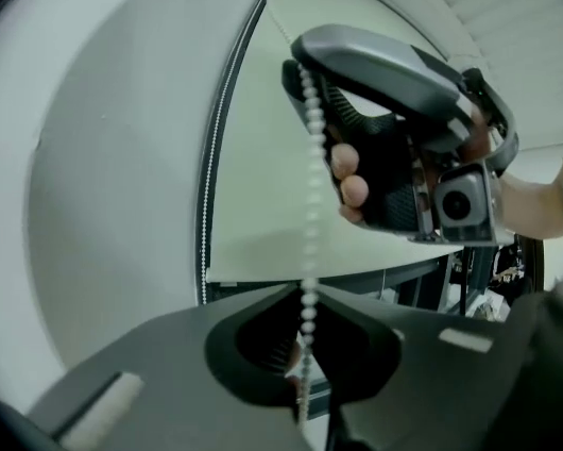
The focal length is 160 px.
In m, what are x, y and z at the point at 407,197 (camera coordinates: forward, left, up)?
(0.100, -0.096, 0.020)

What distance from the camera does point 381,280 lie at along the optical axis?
363 mm

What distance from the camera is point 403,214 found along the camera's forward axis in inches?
3.98

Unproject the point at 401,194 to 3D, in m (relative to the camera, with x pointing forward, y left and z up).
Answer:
(0.100, -0.090, 0.022)

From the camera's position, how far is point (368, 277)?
346 millimetres

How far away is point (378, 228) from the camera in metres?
0.107

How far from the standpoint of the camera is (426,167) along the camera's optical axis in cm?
9.4

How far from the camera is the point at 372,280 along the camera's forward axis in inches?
13.86

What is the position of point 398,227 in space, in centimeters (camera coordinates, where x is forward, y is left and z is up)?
(10.3, -8.8, -0.3)

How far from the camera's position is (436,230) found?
10.0cm

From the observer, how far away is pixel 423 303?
1.716ft

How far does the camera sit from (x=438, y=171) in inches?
3.48
